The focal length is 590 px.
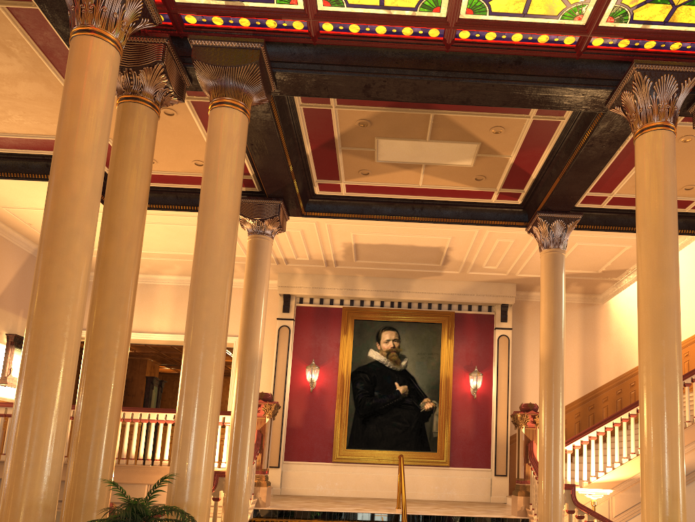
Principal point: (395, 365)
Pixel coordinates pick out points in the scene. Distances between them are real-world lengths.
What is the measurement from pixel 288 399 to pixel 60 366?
891cm

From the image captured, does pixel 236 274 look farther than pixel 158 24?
Yes

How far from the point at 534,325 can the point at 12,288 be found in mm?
10812

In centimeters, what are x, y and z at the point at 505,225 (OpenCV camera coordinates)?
(168, -215, 903)

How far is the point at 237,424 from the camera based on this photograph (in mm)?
7956

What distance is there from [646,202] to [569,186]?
8.31 ft

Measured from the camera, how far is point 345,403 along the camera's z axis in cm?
1292

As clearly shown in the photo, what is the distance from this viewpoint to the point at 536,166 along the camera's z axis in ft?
25.6

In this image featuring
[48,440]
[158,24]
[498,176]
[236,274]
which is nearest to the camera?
[48,440]

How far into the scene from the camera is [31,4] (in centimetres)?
528

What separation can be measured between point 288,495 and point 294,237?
17.2 feet

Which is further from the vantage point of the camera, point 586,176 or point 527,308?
point 527,308

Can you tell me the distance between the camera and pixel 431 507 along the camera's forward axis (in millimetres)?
10449

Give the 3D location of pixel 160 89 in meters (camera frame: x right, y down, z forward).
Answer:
(-2.15, -2.51, 5.35)

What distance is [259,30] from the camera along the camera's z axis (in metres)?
5.49

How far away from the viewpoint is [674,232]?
17.1 ft

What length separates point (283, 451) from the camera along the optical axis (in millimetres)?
12731

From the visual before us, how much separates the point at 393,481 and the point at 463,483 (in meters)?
1.53

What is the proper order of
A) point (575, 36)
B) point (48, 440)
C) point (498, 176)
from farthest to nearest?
point (498, 176) > point (575, 36) > point (48, 440)

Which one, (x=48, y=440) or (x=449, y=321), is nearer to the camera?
(x=48, y=440)

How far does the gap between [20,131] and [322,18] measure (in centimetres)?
461

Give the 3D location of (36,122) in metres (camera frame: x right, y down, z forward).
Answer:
(-4.40, -2.97, 7.21)

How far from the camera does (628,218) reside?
9.04m
